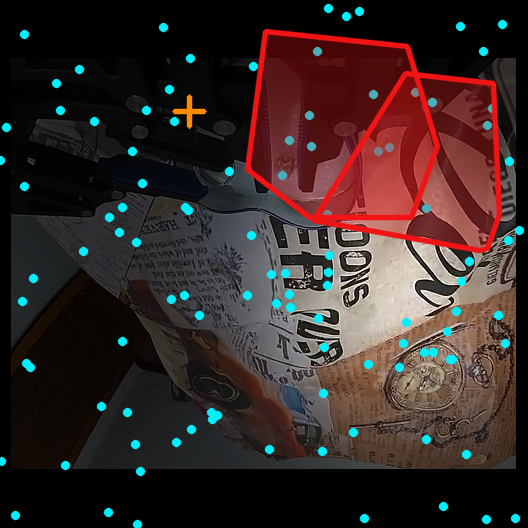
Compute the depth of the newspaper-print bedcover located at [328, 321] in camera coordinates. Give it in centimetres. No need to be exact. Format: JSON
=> {"value_cm": 23}
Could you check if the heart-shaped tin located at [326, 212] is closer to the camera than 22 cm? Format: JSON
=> {"value": true}
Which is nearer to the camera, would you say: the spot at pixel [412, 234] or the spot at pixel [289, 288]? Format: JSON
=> {"value": "spot at pixel [412, 234]"}
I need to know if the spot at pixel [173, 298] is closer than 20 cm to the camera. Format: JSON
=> {"value": false}
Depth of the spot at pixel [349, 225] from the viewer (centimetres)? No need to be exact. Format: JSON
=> {"value_cm": 17}
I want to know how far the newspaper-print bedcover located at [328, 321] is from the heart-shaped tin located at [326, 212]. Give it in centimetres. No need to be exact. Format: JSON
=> {"value_cm": 11}
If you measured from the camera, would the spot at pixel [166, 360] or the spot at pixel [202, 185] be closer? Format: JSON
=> {"value": "spot at pixel [202, 185]"}
